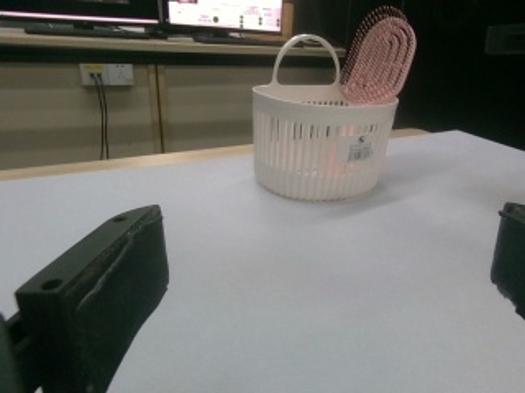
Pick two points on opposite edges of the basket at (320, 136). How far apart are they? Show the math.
Real span ≈ 13.9 cm
Opposite edges: (253, 105), (387, 136)
Apparent span = √((387 - 253)² + (136 - 105)²) = 138 px
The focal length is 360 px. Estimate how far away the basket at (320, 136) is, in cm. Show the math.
Distance = focal length × real span / apparent span = 360 × 13.9 / 138 = 36.3 cm
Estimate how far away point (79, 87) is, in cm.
124.8
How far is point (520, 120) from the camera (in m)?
0.96
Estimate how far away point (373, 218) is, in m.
0.34
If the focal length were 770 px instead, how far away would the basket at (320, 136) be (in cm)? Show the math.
Distance = focal length × real span / apparent span = 770 × 13.9 / 138 = 77.6 cm
